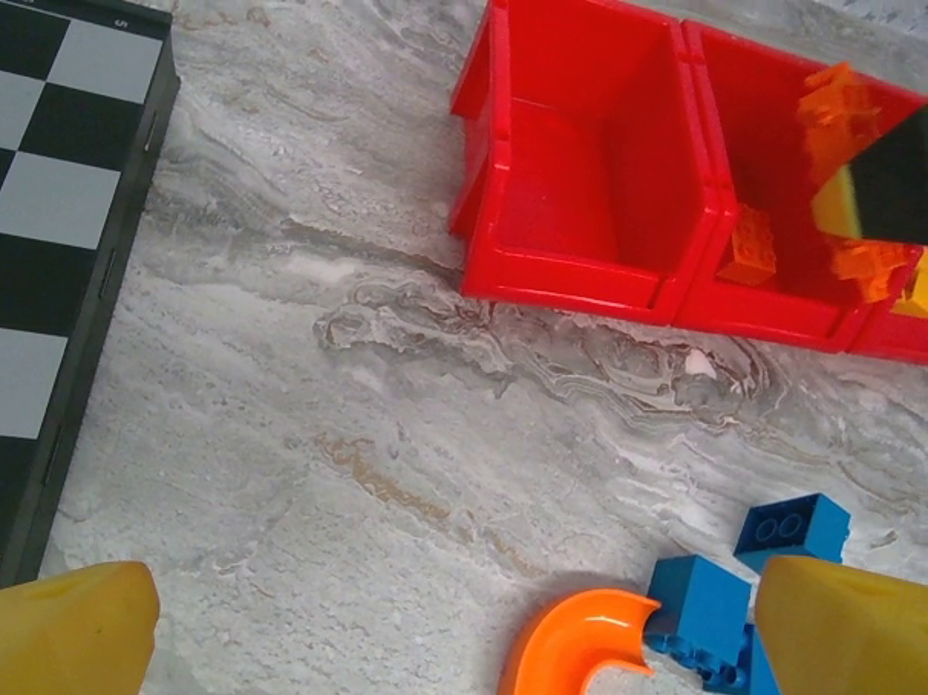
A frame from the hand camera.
The orange arch or the blue lego located at 803,527: which one is nearer the fingertips? The orange arch.
